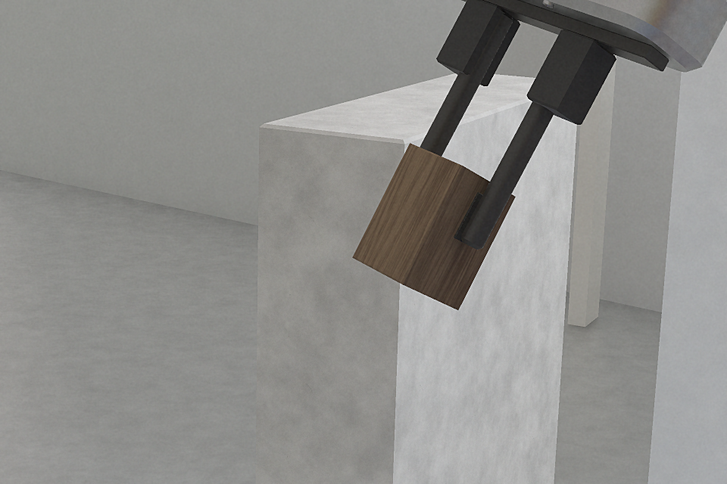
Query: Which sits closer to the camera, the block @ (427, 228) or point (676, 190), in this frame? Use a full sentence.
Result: Of the block @ (427, 228) and point (676, 190), the camera is closer to the block @ (427, 228).
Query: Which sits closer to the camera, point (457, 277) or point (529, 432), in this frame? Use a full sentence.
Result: Of point (457, 277) and point (529, 432), the camera is closer to point (457, 277).
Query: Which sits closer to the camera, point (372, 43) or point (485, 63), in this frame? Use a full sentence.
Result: Of point (372, 43) and point (485, 63), the camera is closer to point (485, 63).
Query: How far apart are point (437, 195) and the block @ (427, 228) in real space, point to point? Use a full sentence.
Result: The distance separating point (437, 195) and the block @ (427, 228) is roughly 0.6 inches.
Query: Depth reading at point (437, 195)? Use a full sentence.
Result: The camera is separated from point (437, 195) by 24.7 inches.
